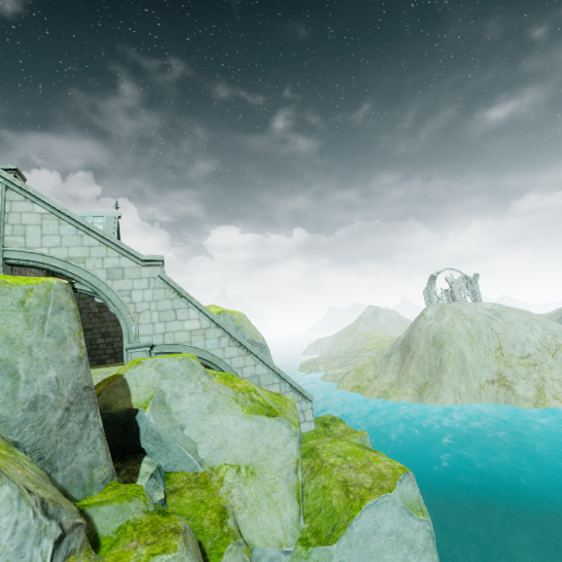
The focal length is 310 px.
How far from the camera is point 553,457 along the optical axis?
20449mm

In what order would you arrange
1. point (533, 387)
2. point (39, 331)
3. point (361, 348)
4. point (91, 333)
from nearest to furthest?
point (39, 331)
point (91, 333)
point (533, 387)
point (361, 348)

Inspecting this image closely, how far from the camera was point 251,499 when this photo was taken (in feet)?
22.9

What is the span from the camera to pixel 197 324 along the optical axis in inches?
430

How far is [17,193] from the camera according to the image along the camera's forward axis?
981 centimetres

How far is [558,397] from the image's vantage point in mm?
23735

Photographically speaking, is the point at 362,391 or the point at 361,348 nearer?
the point at 362,391

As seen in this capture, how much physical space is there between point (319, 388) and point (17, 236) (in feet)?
142

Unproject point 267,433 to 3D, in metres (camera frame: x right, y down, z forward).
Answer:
(-0.33, 3.93, 8.14)

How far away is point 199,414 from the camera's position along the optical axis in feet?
26.4

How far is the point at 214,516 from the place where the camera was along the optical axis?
6.37 metres

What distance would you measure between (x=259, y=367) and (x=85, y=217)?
17182 millimetres

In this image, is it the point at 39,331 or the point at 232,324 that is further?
the point at 232,324

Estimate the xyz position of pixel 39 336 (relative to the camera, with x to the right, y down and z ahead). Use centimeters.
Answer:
(-354, 82, 464)

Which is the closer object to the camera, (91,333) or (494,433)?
(91,333)

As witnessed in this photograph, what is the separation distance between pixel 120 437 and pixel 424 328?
30.9m

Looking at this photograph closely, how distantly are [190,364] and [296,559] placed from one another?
16.1 feet

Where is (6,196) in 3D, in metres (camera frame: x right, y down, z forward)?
(-8.47, -2.59, 9.69)

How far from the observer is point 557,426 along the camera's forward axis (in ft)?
71.7

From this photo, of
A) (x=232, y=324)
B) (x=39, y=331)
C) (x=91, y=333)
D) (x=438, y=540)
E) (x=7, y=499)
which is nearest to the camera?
(x=7, y=499)

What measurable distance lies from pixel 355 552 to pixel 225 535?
2667 mm

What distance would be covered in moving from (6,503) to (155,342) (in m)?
7.44

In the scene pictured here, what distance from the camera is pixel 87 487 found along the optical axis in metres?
4.83
